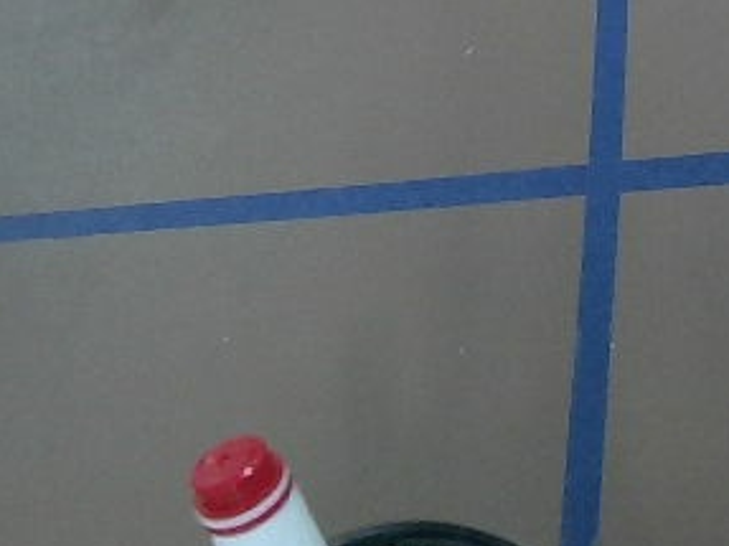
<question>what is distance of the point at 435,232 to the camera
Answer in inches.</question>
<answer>13.7 in.</answer>
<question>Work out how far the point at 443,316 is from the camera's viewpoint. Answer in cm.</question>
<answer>33.6 cm.</answer>
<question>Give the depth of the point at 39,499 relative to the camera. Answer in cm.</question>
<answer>37.9 cm.</answer>
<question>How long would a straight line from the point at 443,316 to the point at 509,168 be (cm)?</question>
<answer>4.8 cm.</answer>
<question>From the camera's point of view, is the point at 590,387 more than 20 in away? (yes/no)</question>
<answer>No.</answer>
